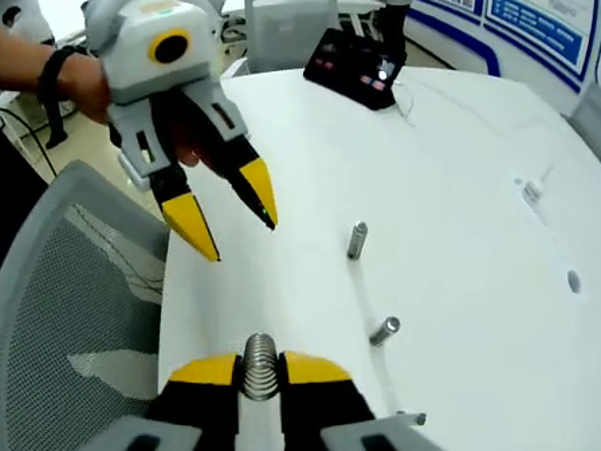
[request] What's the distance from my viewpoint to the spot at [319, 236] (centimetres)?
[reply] It's 34.3 centimetres away.
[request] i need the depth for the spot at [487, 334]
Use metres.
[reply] Its depth is about 0.258 metres.
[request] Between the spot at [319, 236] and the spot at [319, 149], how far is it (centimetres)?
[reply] 17.0 centimetres or so.
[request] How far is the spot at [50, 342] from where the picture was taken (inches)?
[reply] Maybe 7.0 inches.
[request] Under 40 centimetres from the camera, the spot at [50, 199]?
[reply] Yes.
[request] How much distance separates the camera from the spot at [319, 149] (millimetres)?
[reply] About 445 millimetres.
